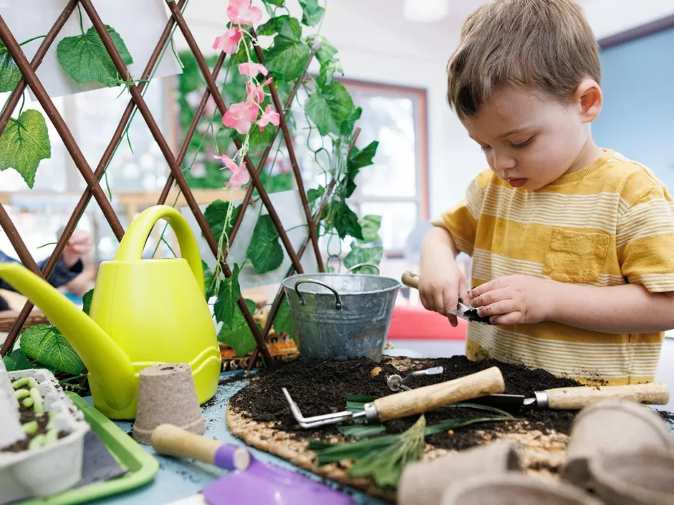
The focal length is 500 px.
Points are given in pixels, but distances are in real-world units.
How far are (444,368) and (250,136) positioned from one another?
0.49 m

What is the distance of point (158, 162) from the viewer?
3.46 meters

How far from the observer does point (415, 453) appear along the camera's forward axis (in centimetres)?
44

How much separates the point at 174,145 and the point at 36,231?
104 centimetres

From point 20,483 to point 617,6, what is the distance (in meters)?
3.98

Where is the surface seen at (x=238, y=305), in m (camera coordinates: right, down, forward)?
(-0.17, 0.09, 0.84)

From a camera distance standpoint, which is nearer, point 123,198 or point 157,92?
point 123,198

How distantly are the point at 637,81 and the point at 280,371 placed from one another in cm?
339

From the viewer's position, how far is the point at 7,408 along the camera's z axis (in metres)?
0.40

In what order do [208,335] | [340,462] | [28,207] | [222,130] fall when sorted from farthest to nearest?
[28,207] → [222,130] → [208,335] → [340,462]

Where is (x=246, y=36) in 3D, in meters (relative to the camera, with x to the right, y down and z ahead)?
(-0.15, -0.35, 0.82)

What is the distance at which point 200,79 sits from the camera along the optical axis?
3264 millimetres

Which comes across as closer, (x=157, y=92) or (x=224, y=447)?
(x=224, y=447)

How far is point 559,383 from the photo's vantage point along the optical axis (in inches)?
25.3

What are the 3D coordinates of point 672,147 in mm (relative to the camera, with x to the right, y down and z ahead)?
(1976, -619, 2983)

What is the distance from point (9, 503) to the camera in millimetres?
390

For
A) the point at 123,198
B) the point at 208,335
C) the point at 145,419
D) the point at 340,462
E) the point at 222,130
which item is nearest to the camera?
the point at 340,462

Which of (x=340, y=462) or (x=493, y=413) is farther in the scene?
(x=493, y=413)

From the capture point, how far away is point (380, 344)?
30.0 inches

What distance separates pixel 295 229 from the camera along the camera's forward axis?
936mm

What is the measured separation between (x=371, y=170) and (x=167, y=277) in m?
3.66

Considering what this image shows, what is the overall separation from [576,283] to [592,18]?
11.2 feet

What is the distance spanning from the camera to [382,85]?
412 centimetres
